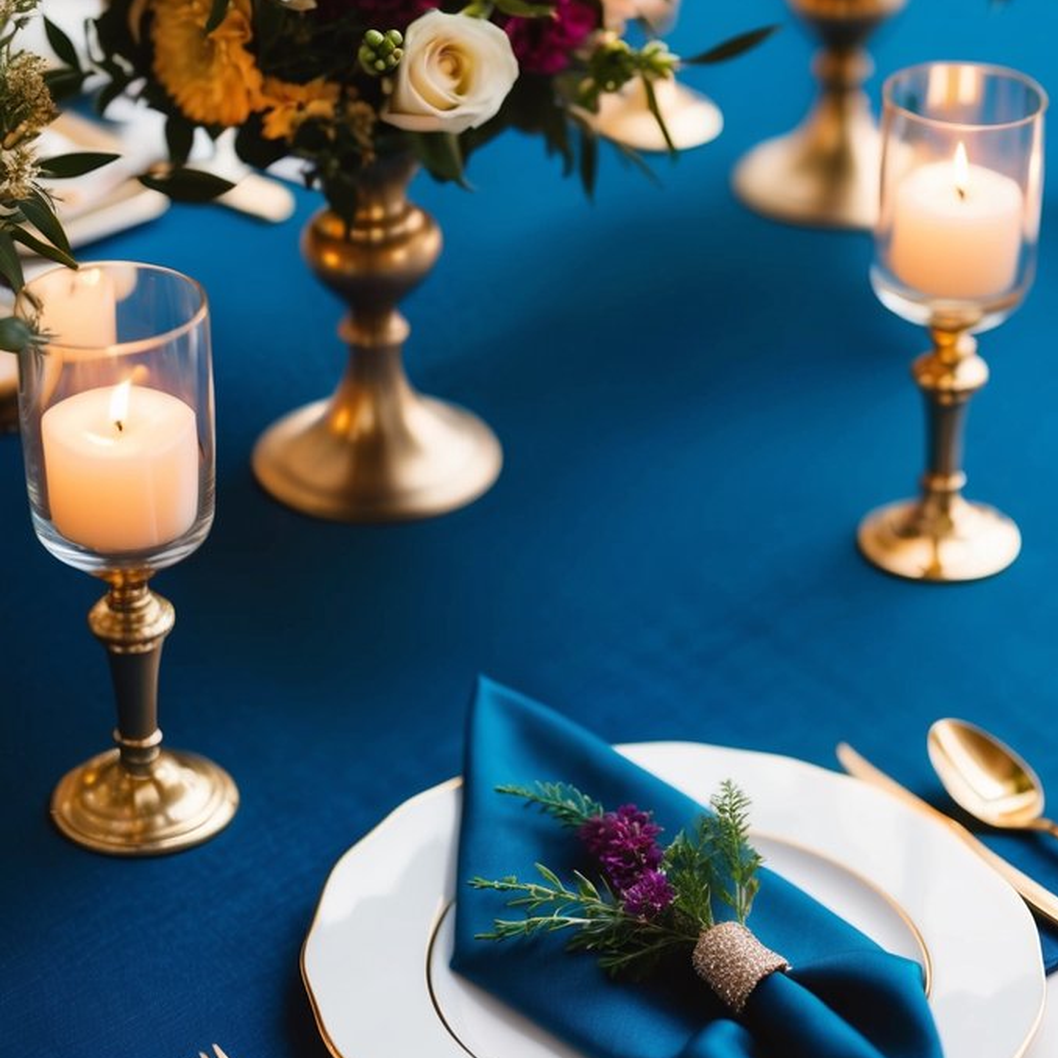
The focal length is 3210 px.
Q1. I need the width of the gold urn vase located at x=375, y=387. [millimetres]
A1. Approx. 101 millimeters

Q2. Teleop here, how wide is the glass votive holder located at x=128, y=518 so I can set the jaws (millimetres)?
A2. Approx. 65 millimeters

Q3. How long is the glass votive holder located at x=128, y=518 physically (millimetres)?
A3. Approx. 214 millimeters

